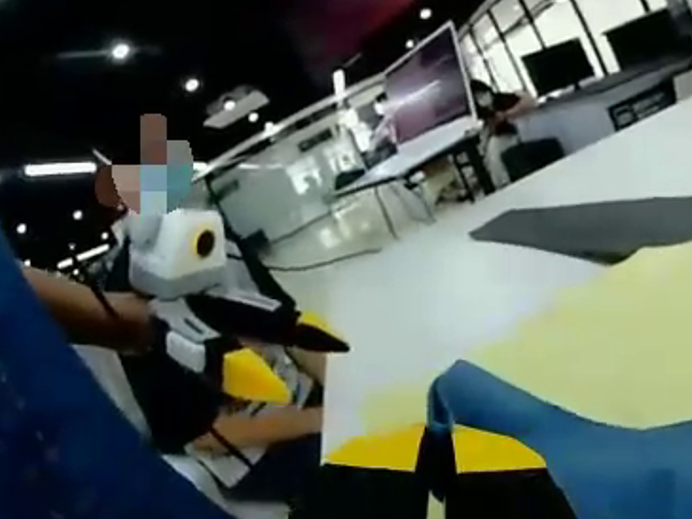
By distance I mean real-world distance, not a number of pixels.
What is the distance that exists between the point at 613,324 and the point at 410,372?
0.542 ft

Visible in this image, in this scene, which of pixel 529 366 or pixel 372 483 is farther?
pixel 529 366

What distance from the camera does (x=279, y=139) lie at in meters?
5.594

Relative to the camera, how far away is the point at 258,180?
581.1 centimetres

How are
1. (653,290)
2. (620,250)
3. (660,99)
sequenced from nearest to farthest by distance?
(653,290) → (620,250) → (660,99)

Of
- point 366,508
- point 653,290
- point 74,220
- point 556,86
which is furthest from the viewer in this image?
point 74,220

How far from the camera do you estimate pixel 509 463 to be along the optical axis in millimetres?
81

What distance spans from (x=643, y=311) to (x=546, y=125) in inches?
104.63

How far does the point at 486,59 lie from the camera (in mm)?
5586

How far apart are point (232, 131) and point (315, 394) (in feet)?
18.486

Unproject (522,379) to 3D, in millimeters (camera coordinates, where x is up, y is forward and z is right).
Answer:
(-79, 232, 110)

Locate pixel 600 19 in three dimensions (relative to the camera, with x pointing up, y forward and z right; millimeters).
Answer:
(2566, 3044, 2563)

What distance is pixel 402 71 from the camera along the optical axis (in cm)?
98.9

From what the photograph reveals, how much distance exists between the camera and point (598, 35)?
3.202 m

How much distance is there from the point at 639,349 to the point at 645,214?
0.694 feet

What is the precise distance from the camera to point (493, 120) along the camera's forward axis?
302.9cm

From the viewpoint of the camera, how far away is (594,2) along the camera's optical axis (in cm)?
297.3

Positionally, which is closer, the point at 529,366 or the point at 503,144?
the point at 529,366

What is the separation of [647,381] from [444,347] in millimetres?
180

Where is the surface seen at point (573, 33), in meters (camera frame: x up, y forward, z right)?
(2.659, 3.559, 2.527)

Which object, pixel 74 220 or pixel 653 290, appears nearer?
pixel 653 290

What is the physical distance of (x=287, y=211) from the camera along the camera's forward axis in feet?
19.269

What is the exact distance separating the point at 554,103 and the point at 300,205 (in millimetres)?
4052
